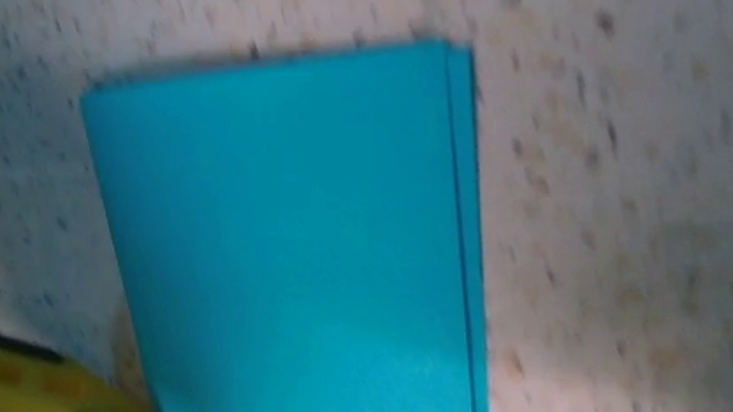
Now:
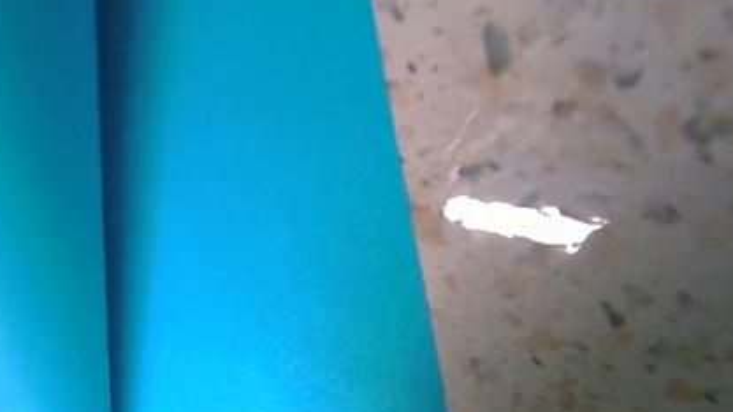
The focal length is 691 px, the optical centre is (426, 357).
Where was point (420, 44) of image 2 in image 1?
out of view
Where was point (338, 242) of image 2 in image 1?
out of view
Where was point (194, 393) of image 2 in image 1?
out of view
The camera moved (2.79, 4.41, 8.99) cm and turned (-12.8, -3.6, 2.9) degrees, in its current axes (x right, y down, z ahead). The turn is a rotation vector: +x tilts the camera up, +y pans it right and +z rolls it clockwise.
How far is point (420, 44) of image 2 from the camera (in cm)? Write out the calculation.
Same point in image 1: out of view, so can't triangulate
Depth by eye ≈ 5.0 cm
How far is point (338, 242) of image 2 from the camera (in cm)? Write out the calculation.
Same point in image 1: out of view, so can't triangulate
Depth by eye ≈ 6.6 cm
